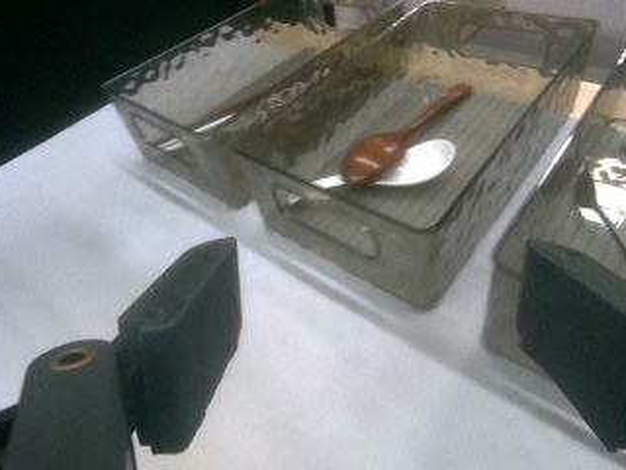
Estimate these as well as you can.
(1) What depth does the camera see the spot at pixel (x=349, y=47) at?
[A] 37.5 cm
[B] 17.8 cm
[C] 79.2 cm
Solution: [A] 37.5 cm
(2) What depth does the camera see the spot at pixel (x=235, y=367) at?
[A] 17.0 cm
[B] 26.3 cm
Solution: [B] 26.3 cm
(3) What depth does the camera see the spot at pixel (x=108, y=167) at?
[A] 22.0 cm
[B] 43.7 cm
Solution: [B] 43.7 cm
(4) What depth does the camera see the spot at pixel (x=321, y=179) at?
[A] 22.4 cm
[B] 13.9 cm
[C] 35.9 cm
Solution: [C] 35.9 cm
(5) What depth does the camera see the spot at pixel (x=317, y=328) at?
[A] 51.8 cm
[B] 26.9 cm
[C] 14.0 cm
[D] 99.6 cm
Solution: [B] 26.9 cm
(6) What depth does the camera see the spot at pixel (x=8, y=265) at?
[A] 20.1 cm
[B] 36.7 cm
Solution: [B] 36.7 cm
